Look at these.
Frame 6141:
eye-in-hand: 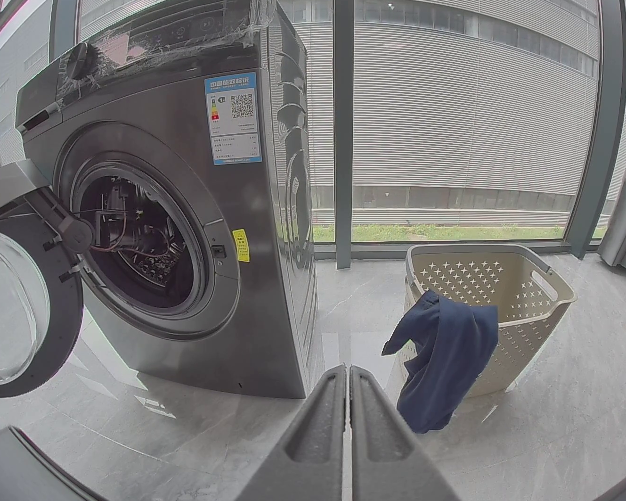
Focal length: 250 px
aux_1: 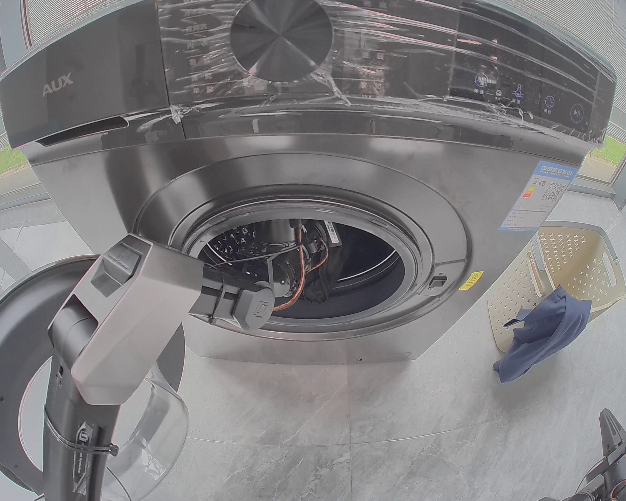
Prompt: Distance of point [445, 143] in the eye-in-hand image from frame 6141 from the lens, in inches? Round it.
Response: Approximately 38 inches.

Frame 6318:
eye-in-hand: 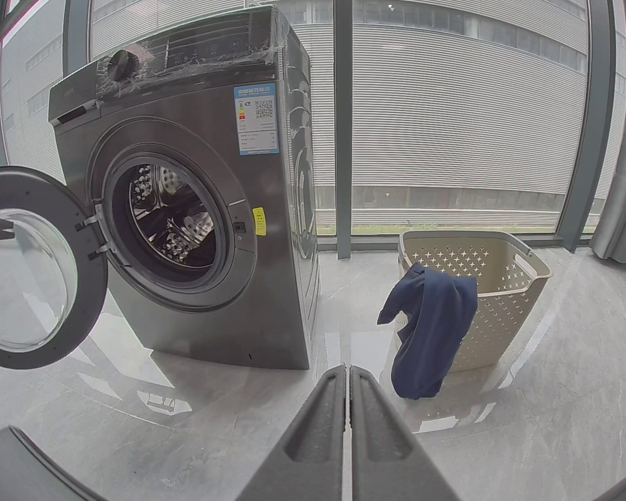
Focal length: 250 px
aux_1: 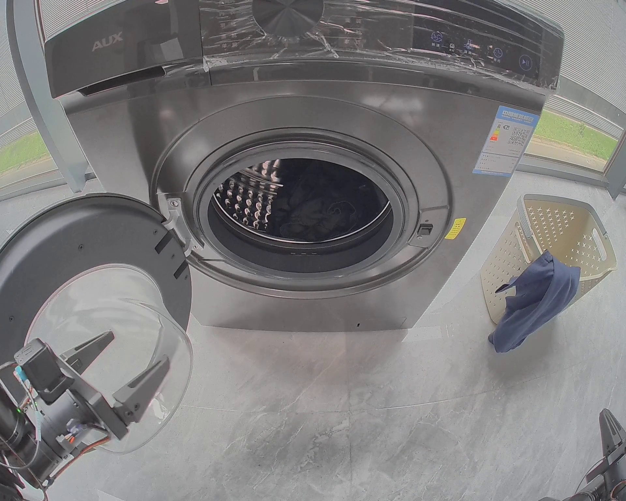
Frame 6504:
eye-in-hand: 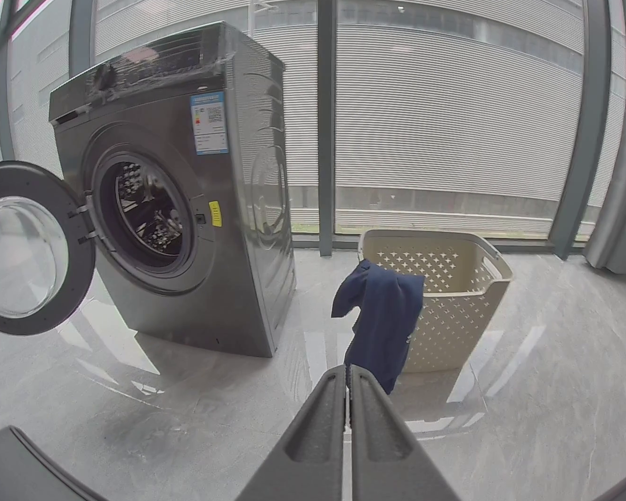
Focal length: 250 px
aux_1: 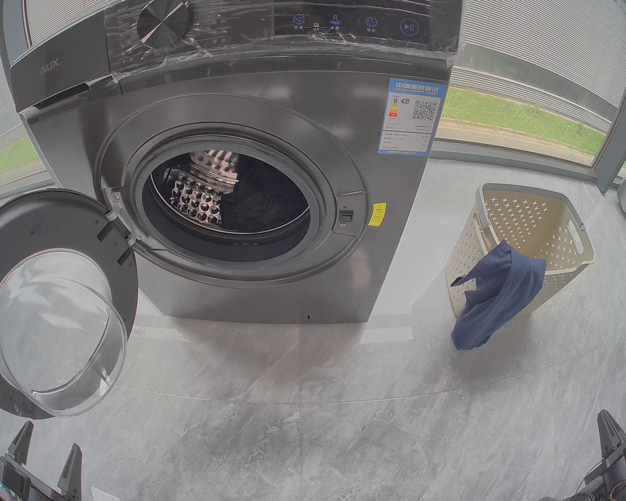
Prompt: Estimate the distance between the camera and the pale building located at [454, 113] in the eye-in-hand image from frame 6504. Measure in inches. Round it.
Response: About 38 inches from the camera.

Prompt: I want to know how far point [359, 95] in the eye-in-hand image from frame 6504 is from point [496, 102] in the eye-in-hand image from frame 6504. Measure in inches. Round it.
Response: Roughly 28 inches in a straight line.

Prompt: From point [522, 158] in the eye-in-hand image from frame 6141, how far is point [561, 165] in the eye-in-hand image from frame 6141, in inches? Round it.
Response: About 13 inches apart.

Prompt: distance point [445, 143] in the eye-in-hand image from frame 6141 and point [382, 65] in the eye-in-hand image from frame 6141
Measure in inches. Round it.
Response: 18 inches

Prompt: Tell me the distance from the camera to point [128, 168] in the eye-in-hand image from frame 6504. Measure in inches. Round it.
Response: The depth is 23 inches.

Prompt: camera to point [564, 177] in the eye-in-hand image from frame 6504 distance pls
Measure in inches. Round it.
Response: 39 inches or so.

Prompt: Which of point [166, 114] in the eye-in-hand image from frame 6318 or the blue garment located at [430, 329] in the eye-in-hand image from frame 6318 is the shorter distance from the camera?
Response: point [166, 114] in the eye-in-hand image from frame 6318

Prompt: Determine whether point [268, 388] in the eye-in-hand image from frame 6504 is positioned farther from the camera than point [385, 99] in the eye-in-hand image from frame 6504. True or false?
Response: false

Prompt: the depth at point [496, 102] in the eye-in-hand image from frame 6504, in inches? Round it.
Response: About 35 inches from the camera.

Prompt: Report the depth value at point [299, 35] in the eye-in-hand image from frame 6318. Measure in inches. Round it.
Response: 33 inches.

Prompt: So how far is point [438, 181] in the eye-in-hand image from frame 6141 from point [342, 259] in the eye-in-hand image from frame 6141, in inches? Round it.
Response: I get 23 inches.

